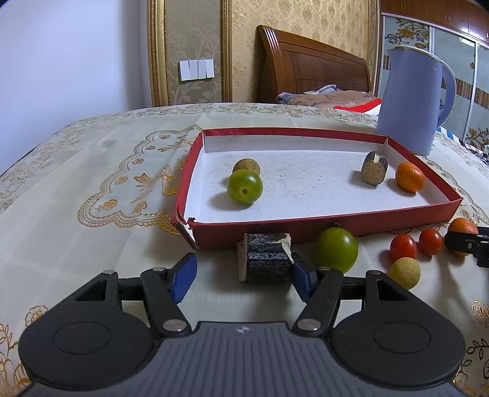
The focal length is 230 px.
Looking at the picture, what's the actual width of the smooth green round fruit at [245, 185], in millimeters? 33 mm
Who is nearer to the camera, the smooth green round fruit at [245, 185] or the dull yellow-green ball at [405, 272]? the dull yellow-green ball
